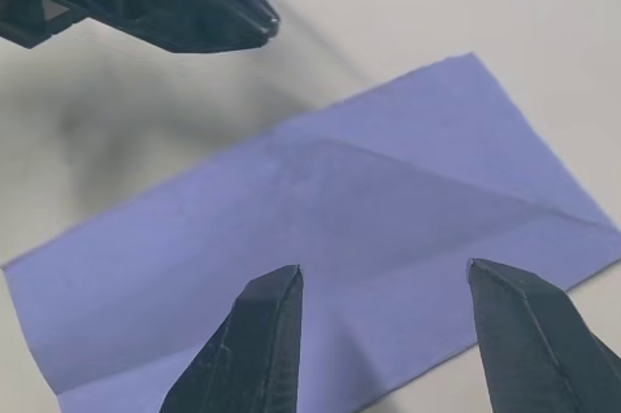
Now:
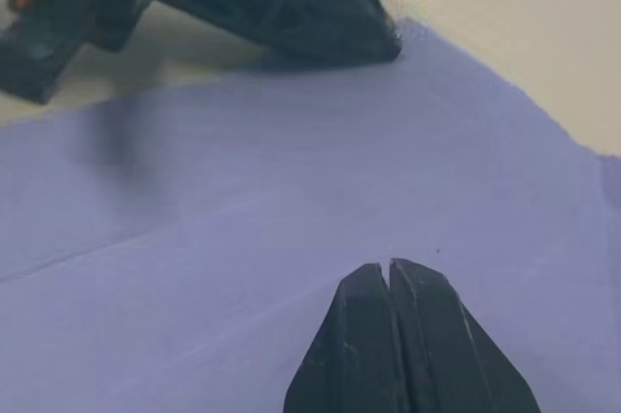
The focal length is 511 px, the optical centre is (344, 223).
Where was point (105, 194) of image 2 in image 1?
[197, 274]
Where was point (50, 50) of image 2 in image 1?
moved
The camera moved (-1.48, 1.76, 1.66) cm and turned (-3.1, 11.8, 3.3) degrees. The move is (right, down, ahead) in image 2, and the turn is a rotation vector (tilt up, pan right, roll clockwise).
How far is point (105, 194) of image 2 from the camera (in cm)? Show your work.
Match in image 1: (197, 274)
Lens distortion: small
Without the rotation = (197, 274) rotated by (3.1, -11.8, -3.3) degrees = (78, 262)
Parallax in y = 262 - 194 = 68 px
Pixels from centre = 262 - 223 = 39 px
Depth = (focal length * move down - pixels from centre * move ahead) / parallax = (511 * 1.76 - 39 * 1.66) / 68 = (899.36 - 64.74) / 68 = 834.62 / 68 = 12.3 cm
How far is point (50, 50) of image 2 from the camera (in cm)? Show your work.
Match in image 1: it moved, so can't triangulate
Depth: about 11.2 cm
